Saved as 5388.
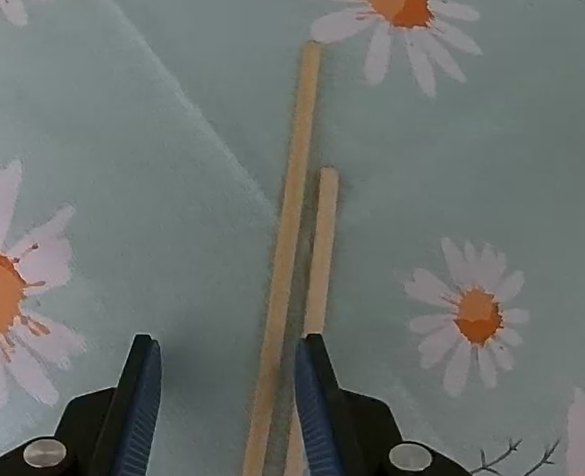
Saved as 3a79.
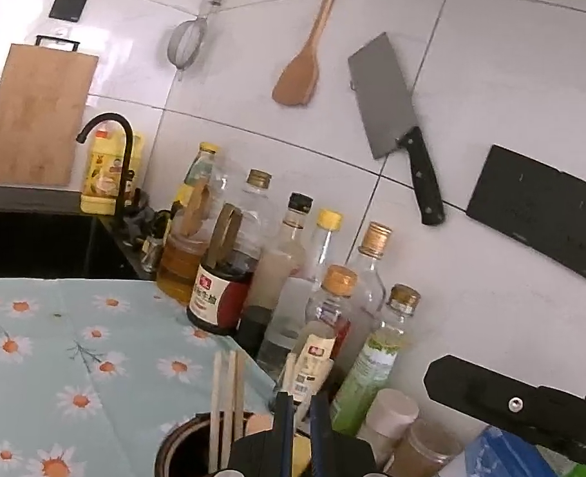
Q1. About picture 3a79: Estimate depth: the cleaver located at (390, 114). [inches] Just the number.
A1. 19.9

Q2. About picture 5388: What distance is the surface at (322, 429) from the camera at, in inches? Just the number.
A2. 3.7

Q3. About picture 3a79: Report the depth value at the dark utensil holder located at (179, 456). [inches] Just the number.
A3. 6.9

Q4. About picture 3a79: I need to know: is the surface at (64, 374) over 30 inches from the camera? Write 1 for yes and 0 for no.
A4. 0

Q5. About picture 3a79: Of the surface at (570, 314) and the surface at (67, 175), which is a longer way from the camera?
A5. surface at (67, 175)

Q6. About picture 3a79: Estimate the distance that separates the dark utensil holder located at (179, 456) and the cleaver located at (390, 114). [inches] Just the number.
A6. 18.5

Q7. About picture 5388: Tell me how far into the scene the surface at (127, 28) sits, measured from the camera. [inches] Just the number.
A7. 5.9

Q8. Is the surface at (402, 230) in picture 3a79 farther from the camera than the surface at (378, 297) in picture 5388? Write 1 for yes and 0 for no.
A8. 1

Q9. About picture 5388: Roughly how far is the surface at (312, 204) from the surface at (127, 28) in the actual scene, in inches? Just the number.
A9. 3.0

